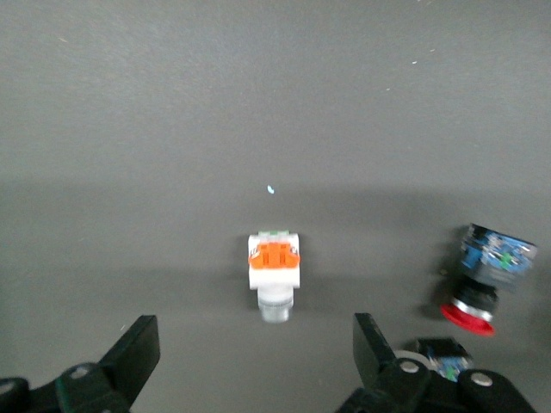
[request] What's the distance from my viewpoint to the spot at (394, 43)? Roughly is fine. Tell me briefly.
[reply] Roughly 23 cm.
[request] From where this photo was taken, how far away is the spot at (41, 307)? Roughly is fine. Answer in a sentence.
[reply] It's 27 cm away.
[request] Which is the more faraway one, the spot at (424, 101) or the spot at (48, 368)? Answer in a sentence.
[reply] The spot at (48, 368) sits farther back.
